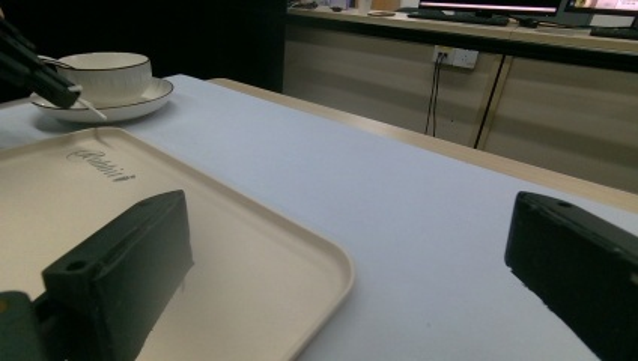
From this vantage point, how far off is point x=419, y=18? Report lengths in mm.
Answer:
Estimated at 1397 mm.
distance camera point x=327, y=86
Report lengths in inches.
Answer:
Roughly 68.7 in.
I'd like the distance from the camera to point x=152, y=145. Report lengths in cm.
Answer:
36.4 cm.
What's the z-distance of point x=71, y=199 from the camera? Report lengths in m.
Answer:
Approximately 0.288 m.
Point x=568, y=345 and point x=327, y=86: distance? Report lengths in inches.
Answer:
65.6 in
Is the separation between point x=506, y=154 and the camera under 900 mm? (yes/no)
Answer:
no
